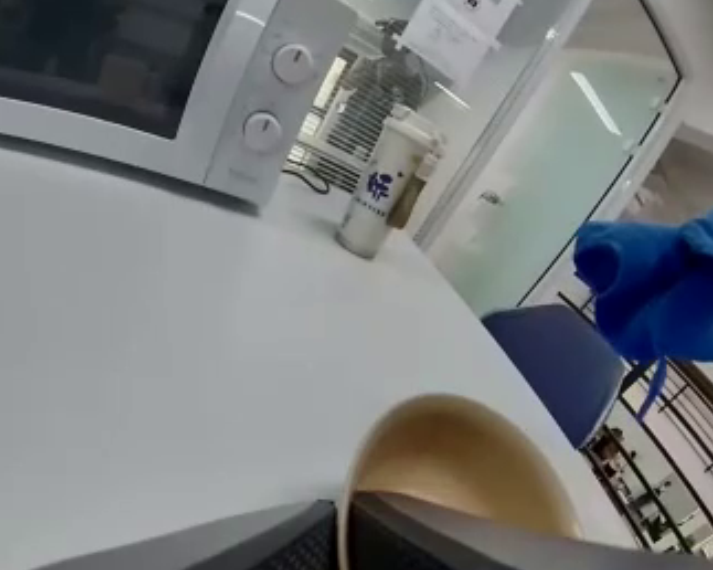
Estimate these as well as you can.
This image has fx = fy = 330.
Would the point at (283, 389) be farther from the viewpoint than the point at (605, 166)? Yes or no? no
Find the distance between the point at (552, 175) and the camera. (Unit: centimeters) 166.9
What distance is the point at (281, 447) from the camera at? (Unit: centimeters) 15.5
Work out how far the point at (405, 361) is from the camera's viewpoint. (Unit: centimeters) 29.3
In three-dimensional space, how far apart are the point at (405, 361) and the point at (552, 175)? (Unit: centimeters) 184.0
